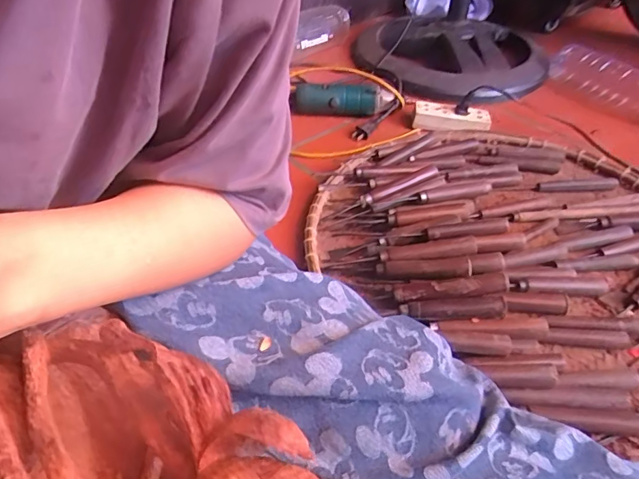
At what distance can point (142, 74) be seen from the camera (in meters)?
0.218

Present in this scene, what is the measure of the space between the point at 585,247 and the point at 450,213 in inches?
7.27

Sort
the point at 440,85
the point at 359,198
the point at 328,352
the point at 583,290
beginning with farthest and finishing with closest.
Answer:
the point at 440,85 → the point at 359,198 → the point at 583,290 → the point at 328,352

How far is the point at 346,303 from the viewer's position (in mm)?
369

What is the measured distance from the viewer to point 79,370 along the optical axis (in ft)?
0.904

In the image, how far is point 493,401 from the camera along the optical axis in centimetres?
35.1

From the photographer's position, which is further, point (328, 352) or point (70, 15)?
point (328, 352)

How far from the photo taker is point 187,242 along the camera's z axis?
11.27 inches

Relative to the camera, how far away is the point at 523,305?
557 millimetres

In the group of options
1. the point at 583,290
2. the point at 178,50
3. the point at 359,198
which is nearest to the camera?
the point at 178,50

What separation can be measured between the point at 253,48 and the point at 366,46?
84.6 centimetres

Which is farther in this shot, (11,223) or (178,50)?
(178,50)

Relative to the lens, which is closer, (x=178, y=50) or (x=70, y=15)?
(x=70, y=15)

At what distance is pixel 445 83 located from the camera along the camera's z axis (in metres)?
0.887

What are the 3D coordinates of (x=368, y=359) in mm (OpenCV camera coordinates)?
(32, 80, 325)

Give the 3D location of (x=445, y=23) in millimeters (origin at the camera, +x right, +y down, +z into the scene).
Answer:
(244, -422, 960)

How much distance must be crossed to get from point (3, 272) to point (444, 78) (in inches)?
33.52

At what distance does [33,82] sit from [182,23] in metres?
0.066

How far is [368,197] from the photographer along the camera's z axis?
65.5 cm

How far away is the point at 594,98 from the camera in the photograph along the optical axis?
91.1 cm

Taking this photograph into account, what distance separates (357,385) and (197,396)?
13.9cm

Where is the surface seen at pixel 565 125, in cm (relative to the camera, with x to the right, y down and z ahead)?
(41.0, -19.1, 83.6)

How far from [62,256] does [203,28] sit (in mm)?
120
